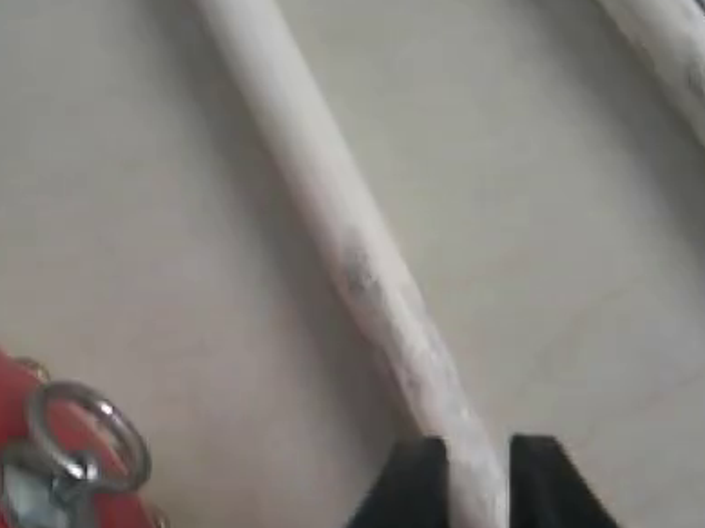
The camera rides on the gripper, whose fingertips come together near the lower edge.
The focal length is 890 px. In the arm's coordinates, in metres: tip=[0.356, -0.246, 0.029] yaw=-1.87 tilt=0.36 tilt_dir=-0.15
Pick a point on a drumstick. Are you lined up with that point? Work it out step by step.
Drumstick: at (376, 285)
Where the gripper would land: (490, 434)
Error right in the picture ~ -0.022 m
Error up in the picture ~ 0.027 m
Picture right, in the arm's axes = (cos(yaw), sin(yaw)) = (cos(-1.87), sin(-1.87)) = (-0.295, -0.956)
Picture up, in the arm's axes = (-sin(yaw), cos(yaw)) = (0.956, -0.295)
Move = error right * picture right + error up * picture up = -0.022 * (-0.295, -0.956) + 0.027 * (0.956, -0.295) = (0.032, 0.013) m
Goal = tip + move = (0.356, -0.246) + (0.032, 0.013) = (0.388, -0.233) m
Length of the move = sqrt(0.032**2 + 0.013**2) = 0.035 m
Lined up (within 0.02 m)? 0.035 >= 0.02, so no
